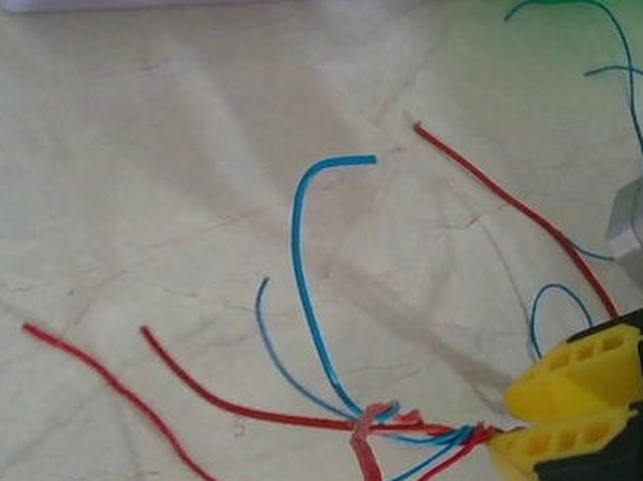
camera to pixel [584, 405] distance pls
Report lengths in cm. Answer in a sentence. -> The scene depth at pixel [584, 405] is 25.8 centimetres.
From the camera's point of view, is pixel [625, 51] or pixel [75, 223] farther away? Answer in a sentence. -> Between pixel [625, 51] and pixel [75, 223], the one that lies farther from the camera is pixel [625, 51].
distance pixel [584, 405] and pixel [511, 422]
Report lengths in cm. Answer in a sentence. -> Pixel [511, 422] lies at a distance from pixel [584, 405] of about 7.2 centimetres.
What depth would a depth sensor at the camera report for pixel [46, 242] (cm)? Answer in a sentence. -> From the viewpoint of this photo, pixel [46, 242] is 28.1 centimetres away.
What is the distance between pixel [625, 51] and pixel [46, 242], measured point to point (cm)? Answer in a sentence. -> Taking depth into account, pixel [625, 51] and pixel [46, 242] are 35.5 centimetres apart.
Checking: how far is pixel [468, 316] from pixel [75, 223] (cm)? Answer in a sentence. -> A straight line from pixel [468, 316] to pixel [75, 223] would be 18.9 centimetres long.
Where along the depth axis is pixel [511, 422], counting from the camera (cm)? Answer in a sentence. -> Pixel [511, 422] has a depth from the camera of 32.5 centimetres.
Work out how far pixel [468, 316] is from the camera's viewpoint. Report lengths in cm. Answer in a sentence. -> Looking through the camera, pixel [468, 316] is about 33.3 centimetres away.
